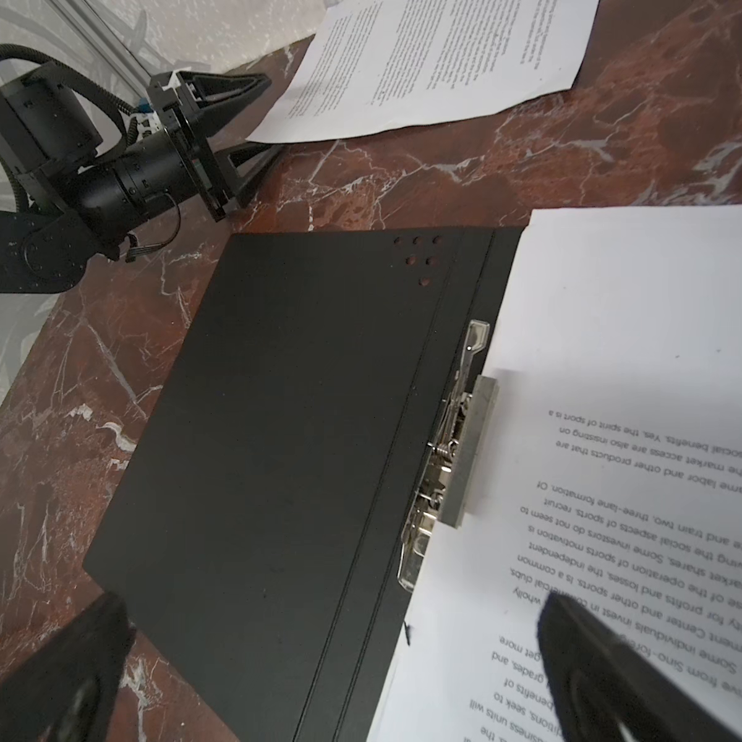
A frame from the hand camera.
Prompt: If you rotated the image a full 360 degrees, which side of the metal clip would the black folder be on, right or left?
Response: Left.

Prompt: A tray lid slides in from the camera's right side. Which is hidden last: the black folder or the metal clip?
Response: The black folder.

